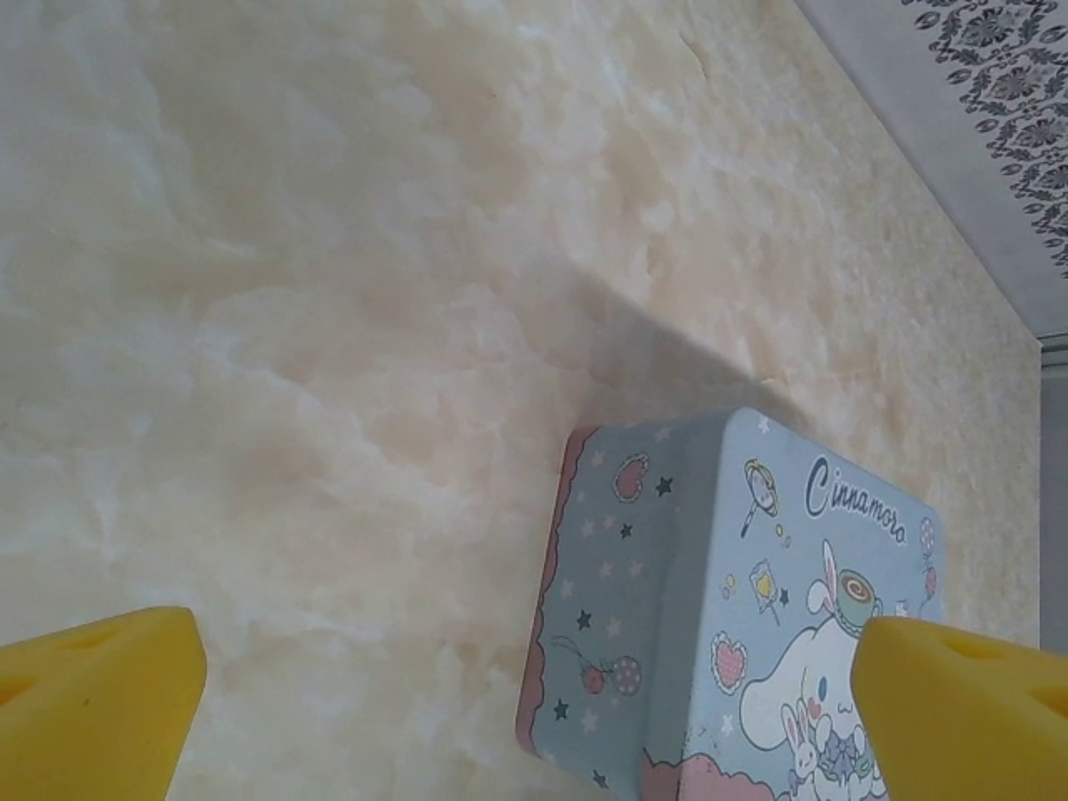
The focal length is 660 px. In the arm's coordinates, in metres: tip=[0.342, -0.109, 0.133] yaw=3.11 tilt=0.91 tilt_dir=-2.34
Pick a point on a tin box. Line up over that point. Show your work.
Tin box: pixel (735, 619)
Where the gripper would land: (251, 579)
Gap right in the picture ≈ 0.116 m
Gap up in the picture ≈ -0.012 m
Picture right, in the arm's axes = (cos(yaw), sin(yaw)) = (cos(3.11), sin(3.11)) = (-1.000, 0.032)
Picture up, in the arm's axes = (-sin(yaw), cos(yaw)) = (-0.032, -1.000)
Move = gap right × picture right + gap up × picture up = 0.116 × (-1.000, 0.032) + (-0.012) × (-0.032, -1.000) = (-0.116, 0.016) m
Target = tip + move = (0.342, -0.109) + (-0.116, 0.016) = (0.226, -0.093) m
Distance to move = √((-0.116)² + 0.016²) = 0.117 m
Lined up to begin with (within 0.02 m)? 0.117 ≥ 0.02, so no
